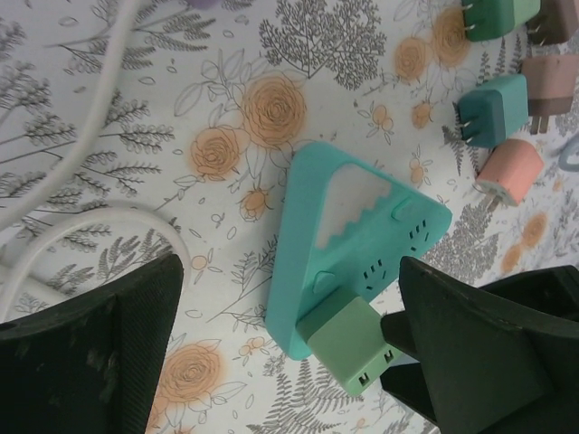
camera proximity the spot at pixel column 328, row 34 vs the spot at pixel column 64, row 72: The spot at pixel column 64, row 72.
lens-to-teal triangular socket seen at column 362, row 227 distance: 20 cm.
depth of the pale green plug seen at column 348, row 347: 19 cm.
distance camera to the spot at pixel column 403, row 231: 23 cm.
